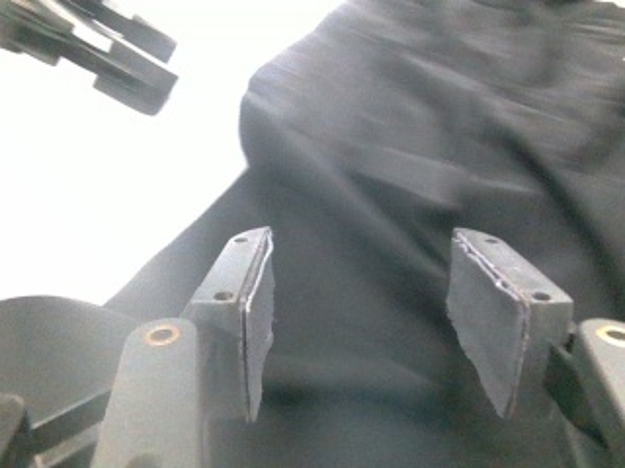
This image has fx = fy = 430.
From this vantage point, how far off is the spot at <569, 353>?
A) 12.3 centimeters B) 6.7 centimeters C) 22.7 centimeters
B
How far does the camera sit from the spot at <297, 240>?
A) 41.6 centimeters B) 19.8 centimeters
B
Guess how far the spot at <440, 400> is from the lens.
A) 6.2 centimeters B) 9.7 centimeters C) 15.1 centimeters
C
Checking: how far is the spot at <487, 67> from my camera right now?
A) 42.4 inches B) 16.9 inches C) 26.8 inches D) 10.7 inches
D
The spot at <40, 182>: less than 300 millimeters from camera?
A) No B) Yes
B
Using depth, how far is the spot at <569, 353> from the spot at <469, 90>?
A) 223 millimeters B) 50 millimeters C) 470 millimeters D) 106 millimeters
A
